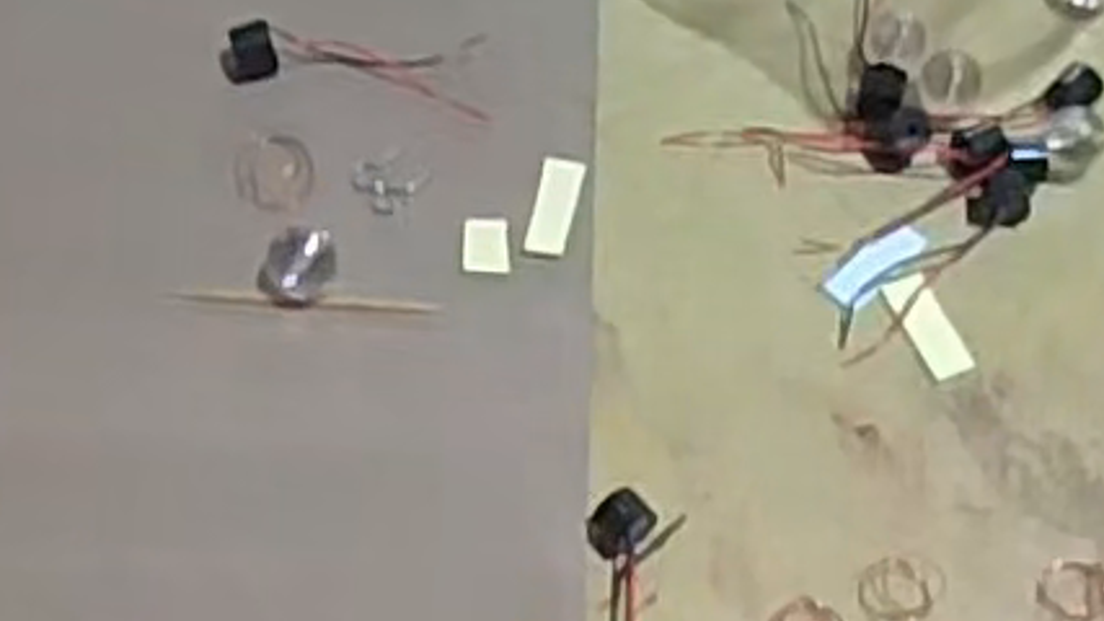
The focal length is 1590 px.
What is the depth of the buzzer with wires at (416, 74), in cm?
39.1
